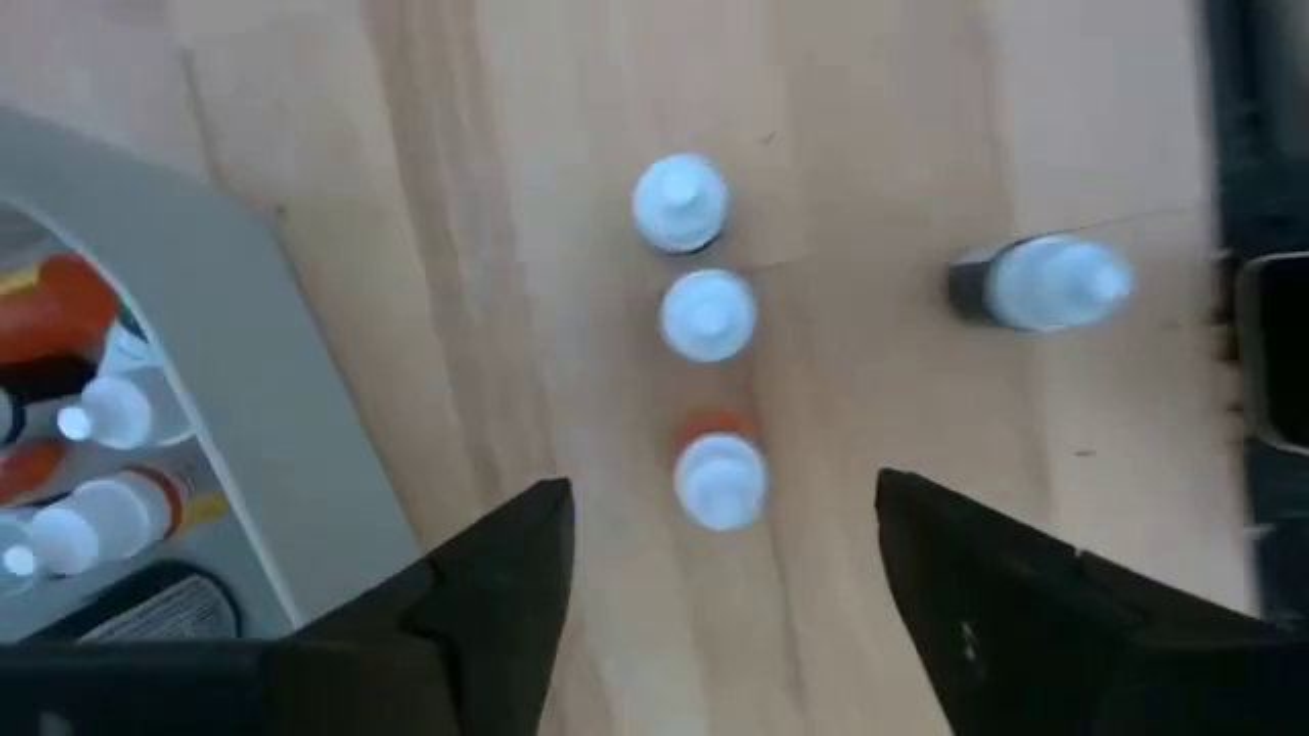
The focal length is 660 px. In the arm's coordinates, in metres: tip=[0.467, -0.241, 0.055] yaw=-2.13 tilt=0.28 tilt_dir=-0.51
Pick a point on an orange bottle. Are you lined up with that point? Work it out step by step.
Orange bottle: pixel (716, 475)
Spot straight below the gripper: (716, 475)
Offset right in the picture ≈ 0.000 m
Offset up in the picture ≈ 0.000 m
Picture right, in the arm's axes = (cos(yaw), sin(yaw)) = (cos(-2.13), sin(-2.13)) = (-0.531, -0.848)
Picture up, in the arm's axes = (-sin(yaw), cos(yaw)) = (0.848, -0.531)
Move = offset right · picture right + offset up · picture up = 0.000 · (-0.531, -0.848) + 0.000 · (0.848, -0.531) = (0.000, 0.000) m
New position = tip + move = (0.467, -0.241) + (0.000, 0.000) = (0.467, -0.241) m
Length of the move = √(0.000² + 0.000²) = 0.000 m
Lined up (within 0.02 m)? 0.000 < 0.02, so yes
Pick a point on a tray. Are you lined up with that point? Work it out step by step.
Tray: pixel (268, 389)
Spot straight below the gripper: (716, 475)
Offset right in the picture ≈ -0.088 m
Offset up in the picture ≈ 0.016 m
Picture right, in the arm's axes = (cos(yaw), sin(yaw)) = (cos(-2.13), sin(-2.13)) = (-0.531, -0.848)
Picture up, in the arm's axes = (-sin(yaw), cos(yaw)) = (0.848, -0.531)
Move = offset right · picture right + offset up · picture up = -0.088 · (-0.531, -0.848) + 0.016 · (0.848, -0.531) = (0.060, 0.066) m
New position = tip + move = (0.467, -0.241) + (0.060, 0.066) = (0.527, -0.175) m
Length of the move = √(0.060² + 0.066²) = 0.089 m
Lined up (within 0.02 m)? 0.089 ≥ 0.02, so no
